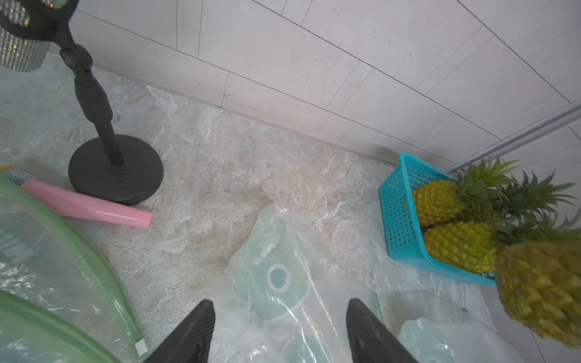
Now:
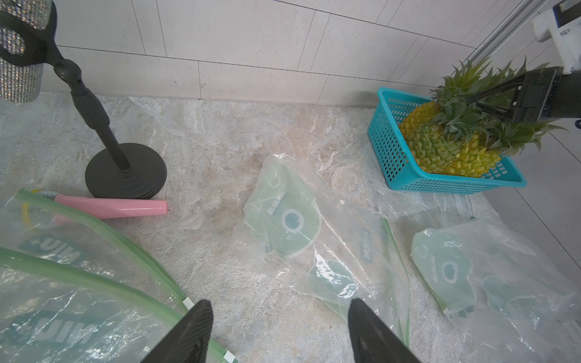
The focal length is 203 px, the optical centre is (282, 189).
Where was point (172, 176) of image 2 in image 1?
[167, 185]
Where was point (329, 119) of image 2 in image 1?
[345, 165]
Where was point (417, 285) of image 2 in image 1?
out of view
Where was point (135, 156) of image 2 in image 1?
[132, 154]
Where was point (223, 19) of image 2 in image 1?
[266, 41]
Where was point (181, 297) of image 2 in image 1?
[135, 336]
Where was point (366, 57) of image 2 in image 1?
[396, 117]
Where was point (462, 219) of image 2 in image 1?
[454, 309]
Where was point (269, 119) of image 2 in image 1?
[285, 149]
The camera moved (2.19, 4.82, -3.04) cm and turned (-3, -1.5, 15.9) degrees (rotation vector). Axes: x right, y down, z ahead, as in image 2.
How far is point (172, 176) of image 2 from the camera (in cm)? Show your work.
Same point in image 1: (167, 185)
Lens distortion: small
Corrected for the turn = (167, 185) rotated by (3, 1.5, -15.9) degrees = (176, 205)
Shift in y = 205 − 176 = 29 px
Pixels from centre = 205 − 189 = 16 px
Depth = (focal length × move down − pixels from centre × move ahead) / shift = (203 × 4.82 − 16 × (-3.04)) / 29 = (978.46 − (-48.64)) / 29 = 1027.1 / 29 = 35.4 cm
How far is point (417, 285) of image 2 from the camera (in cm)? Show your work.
Same point in image 1: out of view, so can't triangulate
Depth ≈ 39.6 cm
